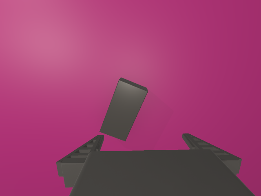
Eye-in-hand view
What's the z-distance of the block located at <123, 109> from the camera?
It's 21.6 centimetres away.
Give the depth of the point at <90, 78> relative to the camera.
The camera is 23.2 centimetres from the point at <90, 78>.
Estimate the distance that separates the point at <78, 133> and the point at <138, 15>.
23.8 centimetres
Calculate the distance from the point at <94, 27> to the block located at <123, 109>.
About 13.9 centimetres apart.
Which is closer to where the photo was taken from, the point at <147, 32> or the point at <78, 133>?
The closer one is the point at <147, 32>.
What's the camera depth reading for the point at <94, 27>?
The camera is 20.8 centimetres from the point at <94, 27>.
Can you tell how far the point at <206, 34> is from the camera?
Around 20.5 centimetres.
